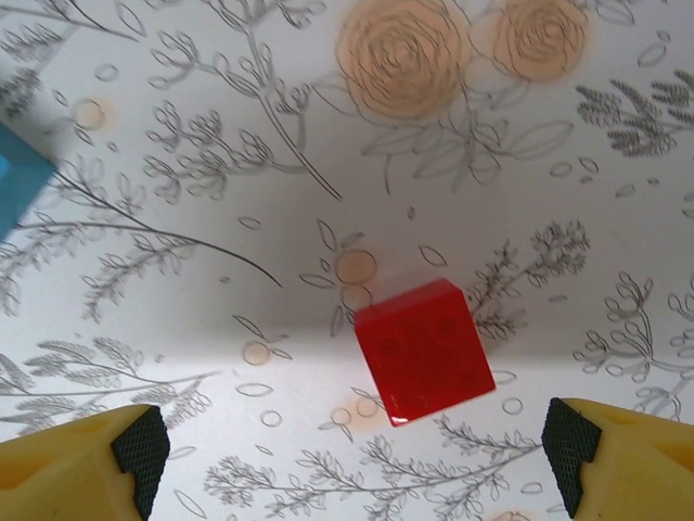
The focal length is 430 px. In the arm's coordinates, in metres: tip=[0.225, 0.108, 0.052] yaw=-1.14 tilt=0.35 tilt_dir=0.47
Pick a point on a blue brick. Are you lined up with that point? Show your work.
Blue brick: at (16, 179)
Going straight down, the gripper lands at: (355, 359)
Offset right in the picture ≈ -0.095 m
Offset up in the picture ≈ 0.058 m
Picture right, in the arm's axes = (cos(yaw), sin(yaw)) = (cos(-1.14), sin(-1.14)) = (0.418, -0.909)
Picture up, in the arm's axes = (-sin(yaw), cos(yaw)) = (0.909, 0.418)
Move = offset right · picture right + offset up · picture up = -0.095 · (0.418, -0.909) + 0.058 · (0.909, 0.418) = (0.013, 0.111) m
Target = tip + move = (0.225, 0.108) + (0.013, 0.111) = (0.238, 0.219) m
Distance to move = √(0.013² + 0.111²) = 0.112 m
Lined up (within 0.02 m)? 0.112 ≥ 0.02, so no
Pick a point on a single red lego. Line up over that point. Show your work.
Single red lego: at (423, 350)
Going straight down, the gripper lands at: (355, 359)
Offset right in the picture ≈ 0.019 m
Offset up in the picture ≈ 0.009 m
Picture right, in the arm's axes = (cos(yaw), sin(yaw)) = (cos(-1.14), sin(-1.14)) = (0.418, -0.909)
Picture up, in the arm's axes = (-sin(yaw), cos(yaw)) = (0.909, 0.418)
Move = offset right · picture right + offset up · picture up = 0.019 · (0.418, -0.909) + 0.009 · (0.909, 0.418) = (0.016, -0.014) m
Target = tip + move = (0.225, 0.108) + (0.016, -0.014) = (0.241, 0.094) m
Distance to move = √(0.016² + (-0.014)²) = 0.021 m
Already lined up (within 0.02 m)? 0.021 ≥ 0.02, so no
